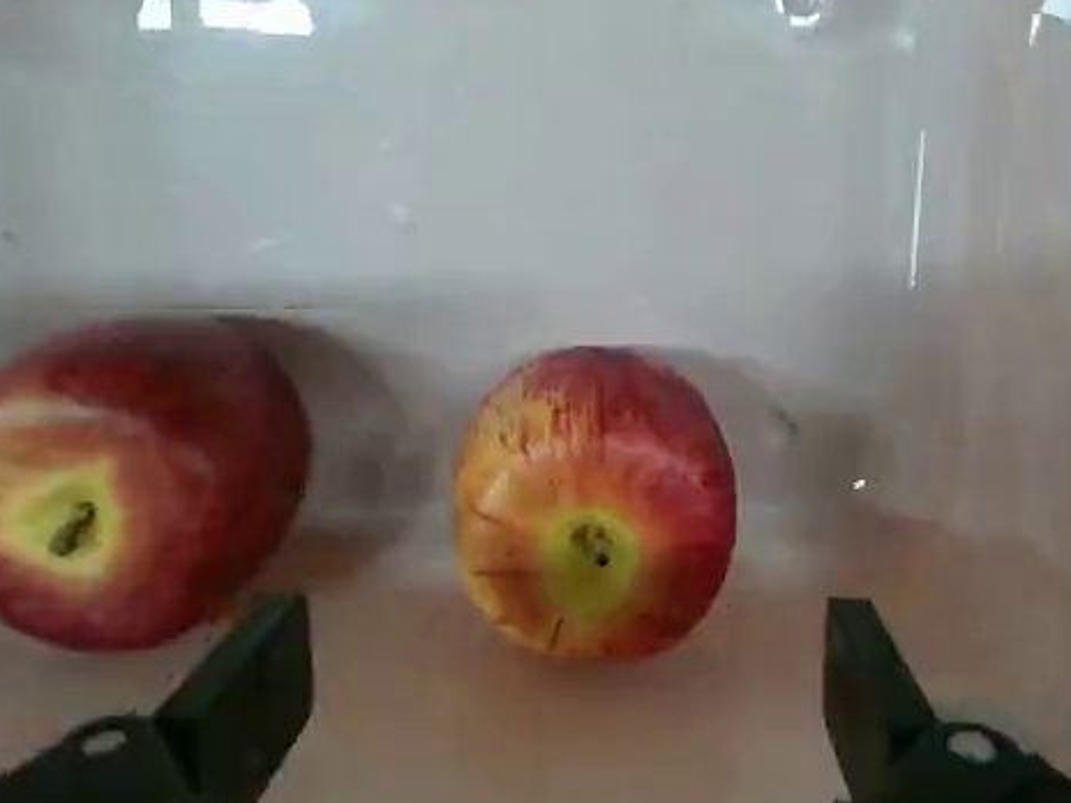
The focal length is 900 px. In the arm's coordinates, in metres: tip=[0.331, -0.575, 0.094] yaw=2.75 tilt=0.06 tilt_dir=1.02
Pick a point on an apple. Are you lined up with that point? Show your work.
Apple: pixel (592, 497)
Going straight down, the gripper lands at: (583, 542)
Error right in the picture ≈ 0.002 m
Error up in the picture ≈ 0.009 m
Picture right, in the arm's axes = (cos(yaw), sin(yaw)) = (cos(2.75), sin(2.75)) = (-0.924, 0.382)
Picture up, in the arm's axes = (-sin(yaw), cos(yaw)) = (-0.382, -0.924)
Move = error right × picture right + error up × picture up = 0.002 × (-0.924, 0.382) + 0.009 × (-0.382, -0.924) = (-0.005, -0.008) m
New position = tip + move = (0.331, -0.575) + (-0.005, -0.008) = (0.326, -0.583) m
Distance to move = √((-0.005)² + (-0.008)²) = 0.009 m
Lined up (within 0.02 m)? 0.009 < 0.02, so yes
